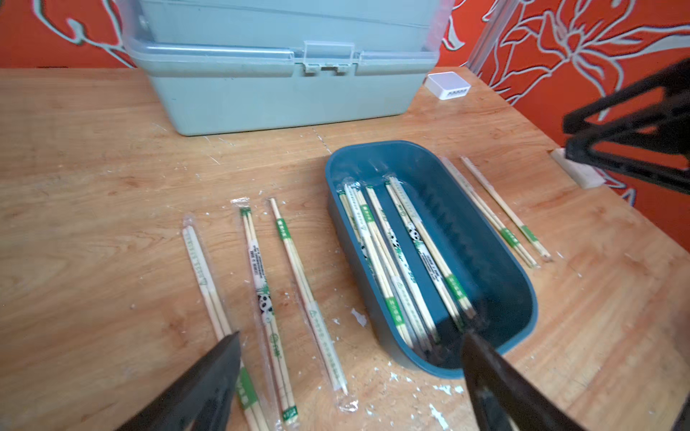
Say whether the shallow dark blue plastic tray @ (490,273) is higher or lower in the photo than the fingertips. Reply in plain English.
In the photo, the shallow dark blue plastic tray @ (490,273) appears higher than the fingertips.
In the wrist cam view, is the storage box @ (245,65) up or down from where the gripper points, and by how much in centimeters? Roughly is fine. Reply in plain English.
Around 10cm up, I think.
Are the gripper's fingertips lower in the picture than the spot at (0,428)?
No.
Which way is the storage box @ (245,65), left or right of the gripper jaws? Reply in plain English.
Left, no doubt.
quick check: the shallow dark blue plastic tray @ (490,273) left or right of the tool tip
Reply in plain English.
For the shallow dark blue plastic tray, it's right.
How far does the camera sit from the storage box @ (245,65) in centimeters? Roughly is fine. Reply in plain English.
About 28cm.
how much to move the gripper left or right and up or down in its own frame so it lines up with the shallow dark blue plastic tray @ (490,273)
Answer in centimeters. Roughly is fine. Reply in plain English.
It's 16cm right and 10cm down.
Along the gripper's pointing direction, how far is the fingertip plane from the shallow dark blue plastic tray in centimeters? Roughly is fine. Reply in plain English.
Close to 15cm.
